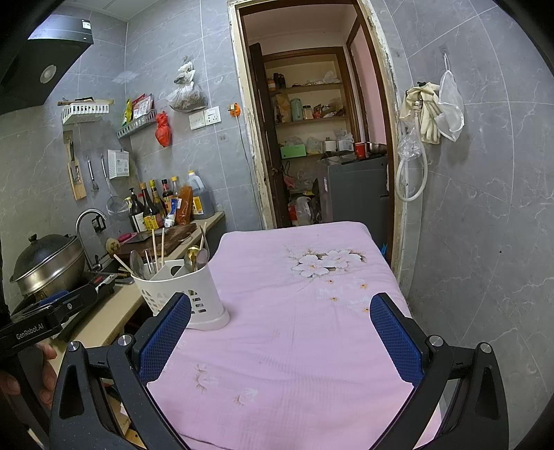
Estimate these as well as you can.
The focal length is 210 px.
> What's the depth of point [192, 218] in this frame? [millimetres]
Around 1050 mm
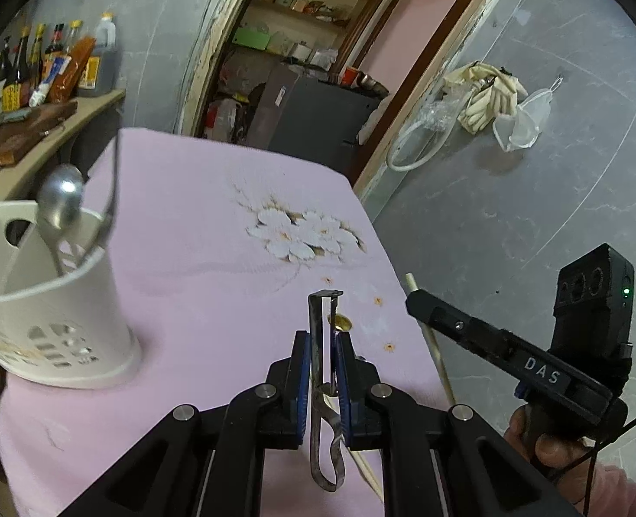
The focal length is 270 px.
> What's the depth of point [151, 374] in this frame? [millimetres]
Around 172 mm
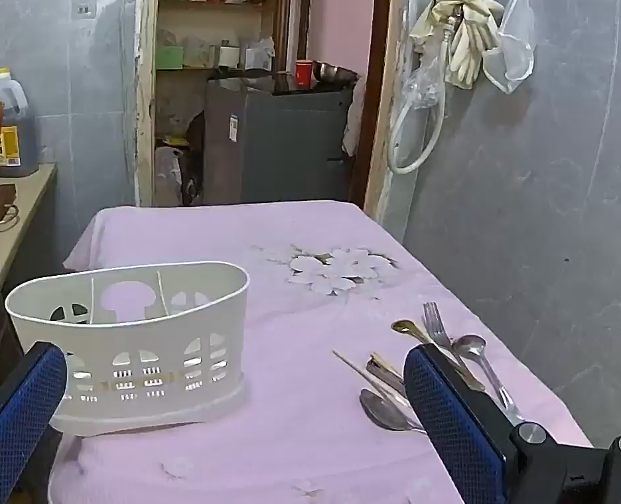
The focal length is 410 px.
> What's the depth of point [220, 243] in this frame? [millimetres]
Around 617 mm
